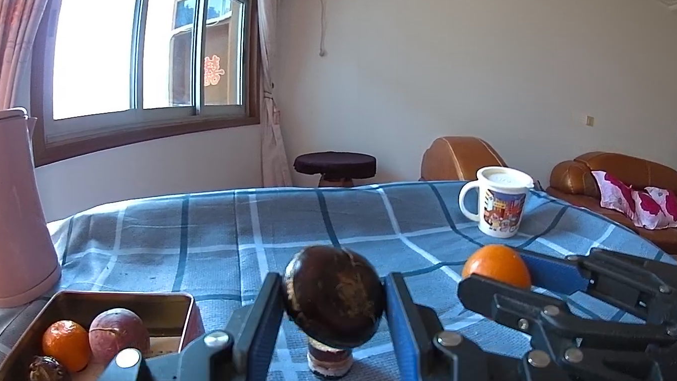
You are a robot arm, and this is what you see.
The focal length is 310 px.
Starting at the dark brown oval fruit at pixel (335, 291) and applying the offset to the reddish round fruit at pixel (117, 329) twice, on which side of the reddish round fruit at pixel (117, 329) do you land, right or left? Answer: left
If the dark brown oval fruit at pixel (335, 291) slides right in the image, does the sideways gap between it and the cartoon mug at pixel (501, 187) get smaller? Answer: yes
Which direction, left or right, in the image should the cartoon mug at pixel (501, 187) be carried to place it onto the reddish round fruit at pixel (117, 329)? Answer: left
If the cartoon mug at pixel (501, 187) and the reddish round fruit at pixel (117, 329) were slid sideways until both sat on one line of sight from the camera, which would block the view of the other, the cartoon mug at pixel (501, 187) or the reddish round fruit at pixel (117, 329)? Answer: the reddish round fruit
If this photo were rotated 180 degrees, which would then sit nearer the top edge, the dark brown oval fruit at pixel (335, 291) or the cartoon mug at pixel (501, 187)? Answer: the dark brown oval fruit
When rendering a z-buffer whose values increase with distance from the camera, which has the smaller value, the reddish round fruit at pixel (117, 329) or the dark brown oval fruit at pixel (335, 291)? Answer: the dark brown oval fruit
